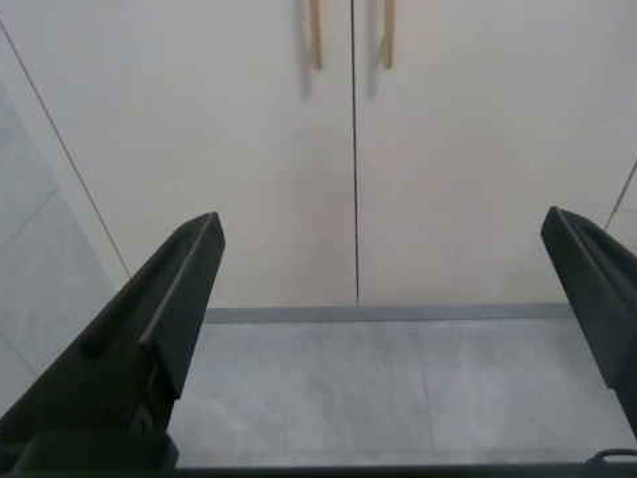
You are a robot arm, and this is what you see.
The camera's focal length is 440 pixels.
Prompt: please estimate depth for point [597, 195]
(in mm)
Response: 639 mm

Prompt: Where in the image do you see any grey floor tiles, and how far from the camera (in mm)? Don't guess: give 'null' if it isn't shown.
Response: [369, 385], 848 mm

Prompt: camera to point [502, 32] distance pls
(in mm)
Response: 493 mm

